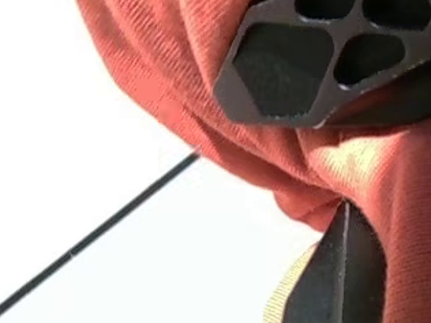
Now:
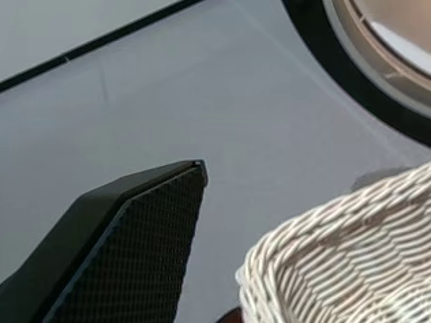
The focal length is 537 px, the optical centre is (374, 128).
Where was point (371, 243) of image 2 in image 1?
out of view
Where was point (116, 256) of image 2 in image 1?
on the gripper
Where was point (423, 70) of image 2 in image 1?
out of view
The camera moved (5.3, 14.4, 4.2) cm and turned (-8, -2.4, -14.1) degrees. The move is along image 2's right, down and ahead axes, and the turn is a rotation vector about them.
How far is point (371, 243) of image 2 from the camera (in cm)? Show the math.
Match in image 1: out of view, so can't triangulate
Depth ≈ 28.2 cm
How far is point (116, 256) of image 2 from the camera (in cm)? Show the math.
Match in image 1: it moves with the camera, so can't triangulate
Depth ≈ 7.5 cm
